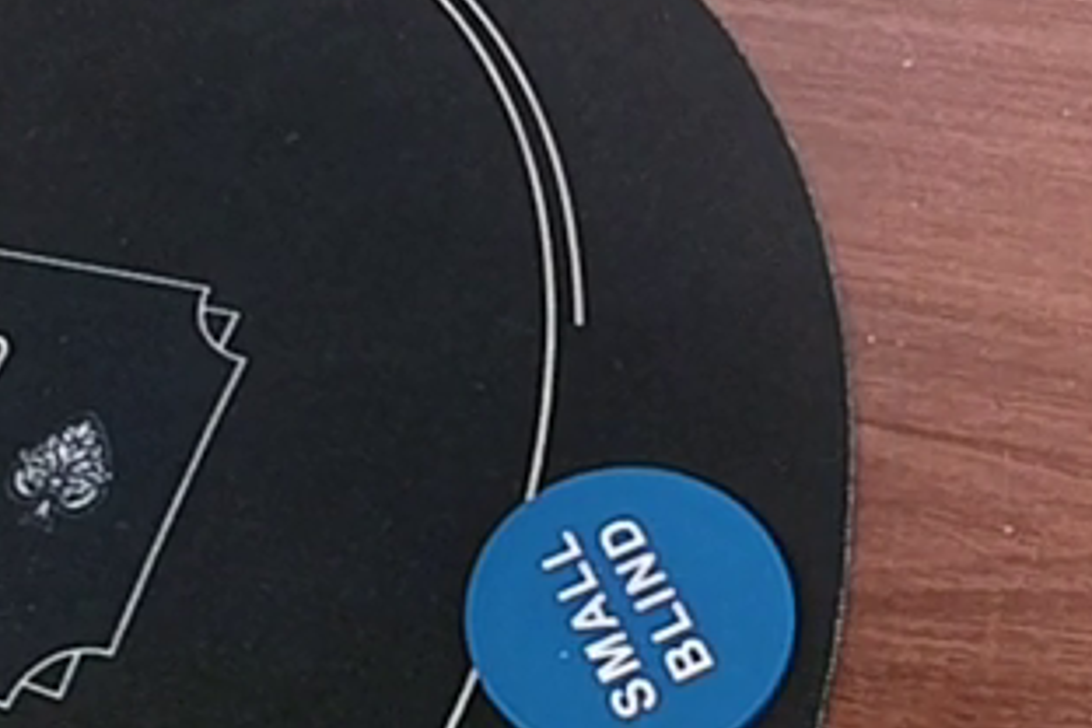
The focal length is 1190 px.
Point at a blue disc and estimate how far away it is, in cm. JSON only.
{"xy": [628, 617], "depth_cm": 17.1}
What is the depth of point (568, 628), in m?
0.17
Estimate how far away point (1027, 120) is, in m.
0.24
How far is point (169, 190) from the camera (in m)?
0.23
